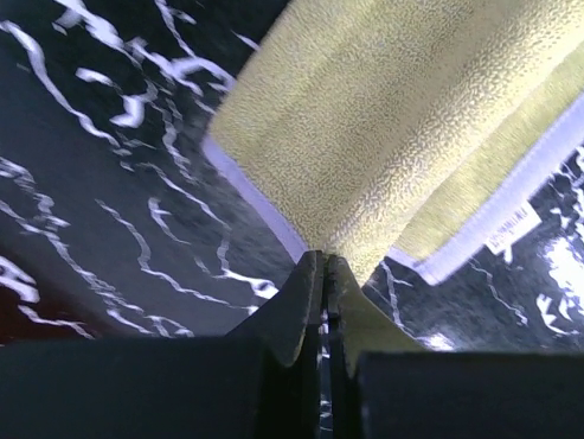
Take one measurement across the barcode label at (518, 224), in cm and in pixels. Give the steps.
Real size ≈ 3.1 cm
Endpoints: (489, 249), (534, 211)
Apparent size = √((534 − 489)² + (249 − 211)²) = 59 px
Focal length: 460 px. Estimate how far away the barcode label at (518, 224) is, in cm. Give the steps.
Distance from the camera = focal length × real size ÷ apparent size = 460 × 3.1 ÷ 59 = 24.2 cm
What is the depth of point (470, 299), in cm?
26.1
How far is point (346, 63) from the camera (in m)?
0.181
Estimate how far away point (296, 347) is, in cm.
7.6
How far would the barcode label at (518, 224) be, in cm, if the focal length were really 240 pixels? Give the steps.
Distance from the camera = focal length × real size ÷ apparent size = 240 × 3.1 ÷ 59 = 12.6 cm
